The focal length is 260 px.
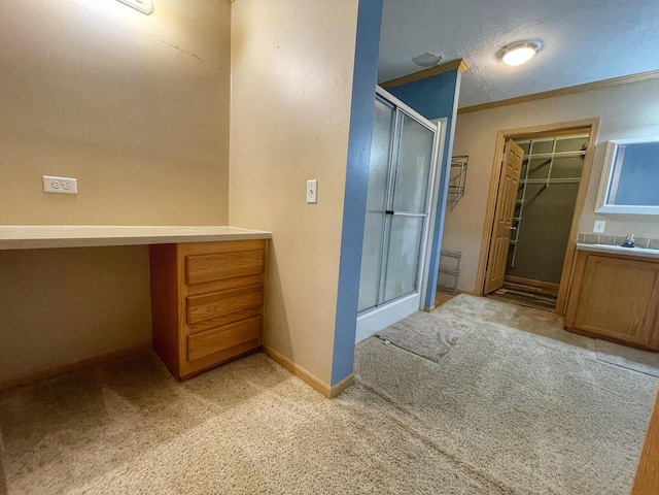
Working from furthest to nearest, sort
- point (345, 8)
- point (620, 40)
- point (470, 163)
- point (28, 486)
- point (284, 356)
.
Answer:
point (470, 163) → point (620, 40) → point (284, 356) → point (345, 8) → point (28, 486)

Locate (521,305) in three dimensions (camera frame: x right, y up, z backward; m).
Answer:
(2.34, -0.71, -3.14)

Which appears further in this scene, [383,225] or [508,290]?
[508,290]

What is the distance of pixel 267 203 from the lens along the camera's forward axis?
1.69 m

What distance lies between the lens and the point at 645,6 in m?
1.66

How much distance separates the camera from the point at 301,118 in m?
1.44

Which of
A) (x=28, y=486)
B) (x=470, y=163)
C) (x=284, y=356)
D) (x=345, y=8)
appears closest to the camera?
(x=28, y=486)

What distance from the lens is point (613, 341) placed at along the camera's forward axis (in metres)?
2.26

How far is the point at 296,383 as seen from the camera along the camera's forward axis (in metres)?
1.50

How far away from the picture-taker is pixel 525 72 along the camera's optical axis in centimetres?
251

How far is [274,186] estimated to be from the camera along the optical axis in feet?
5.33

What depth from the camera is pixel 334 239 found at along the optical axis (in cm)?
133

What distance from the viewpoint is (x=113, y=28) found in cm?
141

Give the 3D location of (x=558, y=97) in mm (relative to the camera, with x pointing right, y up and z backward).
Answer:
(2527, 1653, -2838)

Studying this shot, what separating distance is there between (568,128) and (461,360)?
285 cm

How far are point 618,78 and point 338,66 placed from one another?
311 cm

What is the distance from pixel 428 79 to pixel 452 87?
284 mm

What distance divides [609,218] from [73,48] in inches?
172

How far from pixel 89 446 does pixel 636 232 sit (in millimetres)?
4265

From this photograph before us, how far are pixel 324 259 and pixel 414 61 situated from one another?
2.33 metres

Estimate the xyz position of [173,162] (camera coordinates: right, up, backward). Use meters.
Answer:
(-1.04, 0.56, -1.71)

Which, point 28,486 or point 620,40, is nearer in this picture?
point 28,486

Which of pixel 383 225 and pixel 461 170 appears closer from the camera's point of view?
pixel 383 225
